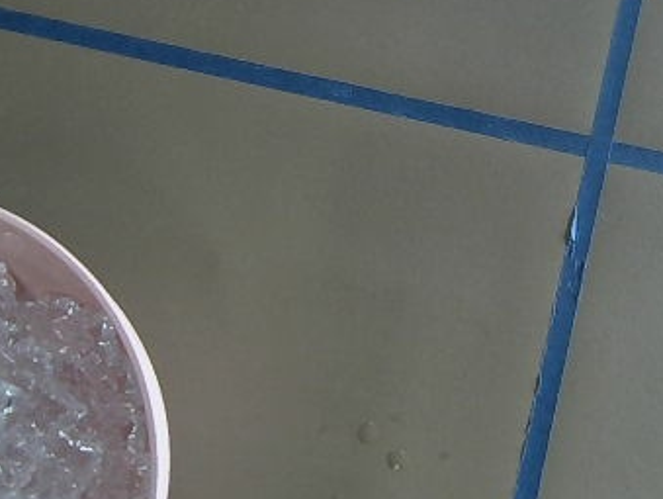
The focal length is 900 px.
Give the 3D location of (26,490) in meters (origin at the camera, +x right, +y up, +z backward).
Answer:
(-0.119, -0.094, -0.368)

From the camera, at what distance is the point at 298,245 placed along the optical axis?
16.26 inches

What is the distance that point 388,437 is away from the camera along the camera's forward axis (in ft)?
1.302

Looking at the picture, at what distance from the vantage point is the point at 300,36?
42.6 cm

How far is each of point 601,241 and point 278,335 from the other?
0.495 ft

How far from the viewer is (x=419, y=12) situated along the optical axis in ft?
1.383

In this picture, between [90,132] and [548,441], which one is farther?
[90,132]

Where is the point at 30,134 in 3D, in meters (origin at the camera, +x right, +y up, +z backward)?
(-0.138, 0.053, -0.434)

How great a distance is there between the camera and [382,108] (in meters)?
0.417

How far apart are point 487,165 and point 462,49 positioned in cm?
5.6

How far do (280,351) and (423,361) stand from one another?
0.209 ft

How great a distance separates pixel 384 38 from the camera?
1.384 ft

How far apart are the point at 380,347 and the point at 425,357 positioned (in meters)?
0.021

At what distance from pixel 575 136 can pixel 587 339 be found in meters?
0.093

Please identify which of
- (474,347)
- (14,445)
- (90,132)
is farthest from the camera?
(90,132)

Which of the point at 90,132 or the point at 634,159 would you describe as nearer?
the point at 634,159

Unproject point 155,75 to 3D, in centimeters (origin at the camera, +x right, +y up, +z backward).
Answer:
(-8.1, 8.1, -43.1)

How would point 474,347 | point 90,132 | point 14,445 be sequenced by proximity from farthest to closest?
point 90,132 > point 474,347 > point 14,445

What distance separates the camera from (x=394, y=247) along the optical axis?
0.408m

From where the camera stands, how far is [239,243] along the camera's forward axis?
41.6 centimetres

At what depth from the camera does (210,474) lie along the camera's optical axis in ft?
1.323

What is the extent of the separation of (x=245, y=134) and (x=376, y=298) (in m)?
0.097
